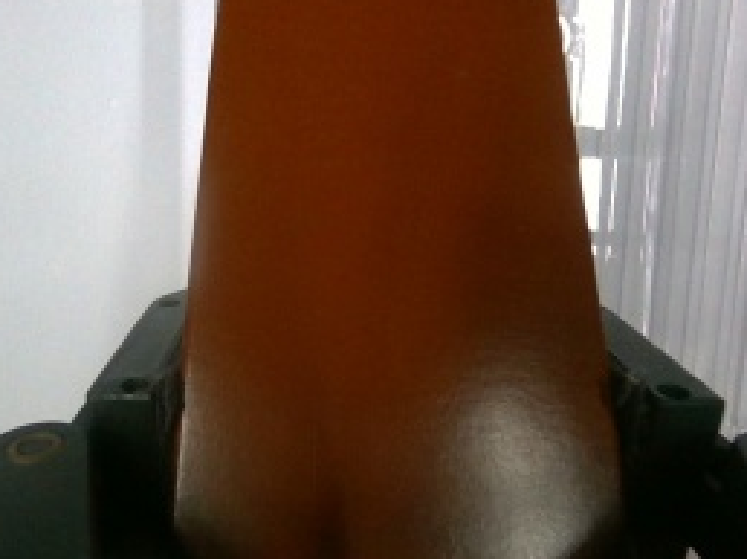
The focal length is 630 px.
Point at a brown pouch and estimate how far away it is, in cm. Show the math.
Pixel: (398, 320)
Edge pixels: (189, 307), (597, 307)
Apparent size = 597 - 189 = 408 px
True size: about 4.8 cm
Distance from the camera = focal length * true size / apparent size = 630 * 4.8 / 408 = 7.4 cm
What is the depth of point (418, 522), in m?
0.071
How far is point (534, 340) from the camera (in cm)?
7.2
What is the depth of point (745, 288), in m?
0.191
